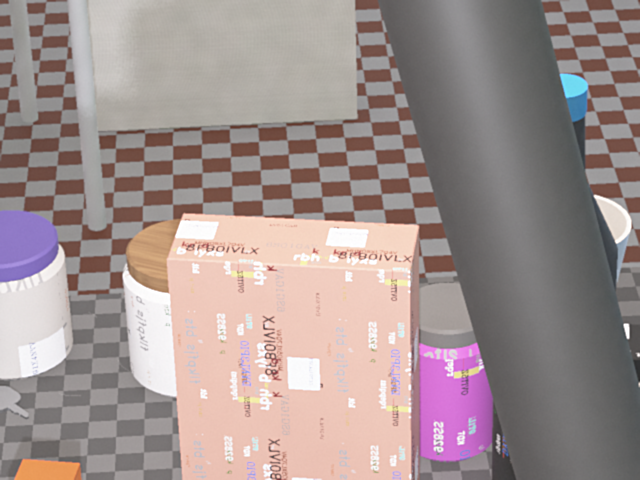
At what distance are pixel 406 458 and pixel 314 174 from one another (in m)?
2.235

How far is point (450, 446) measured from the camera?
1529mm

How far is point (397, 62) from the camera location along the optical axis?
3.383 feet

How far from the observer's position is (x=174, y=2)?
3.677 metres

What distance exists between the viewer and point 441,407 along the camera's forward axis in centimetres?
151.2

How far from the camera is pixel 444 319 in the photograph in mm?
1495

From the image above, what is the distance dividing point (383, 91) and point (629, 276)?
2183 millimetres

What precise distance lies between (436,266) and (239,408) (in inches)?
78.56

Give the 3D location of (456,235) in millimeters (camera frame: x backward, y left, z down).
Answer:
(-1062, -63, -2)

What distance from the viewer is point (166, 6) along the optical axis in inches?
144.88

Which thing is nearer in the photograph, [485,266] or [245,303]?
[485,266]

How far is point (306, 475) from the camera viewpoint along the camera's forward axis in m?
1.460

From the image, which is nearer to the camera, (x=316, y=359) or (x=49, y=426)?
(x=316, y=359)

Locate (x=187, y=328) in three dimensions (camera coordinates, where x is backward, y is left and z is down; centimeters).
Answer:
(-141.2, 8.2, 5.5)

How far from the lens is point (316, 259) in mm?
1381
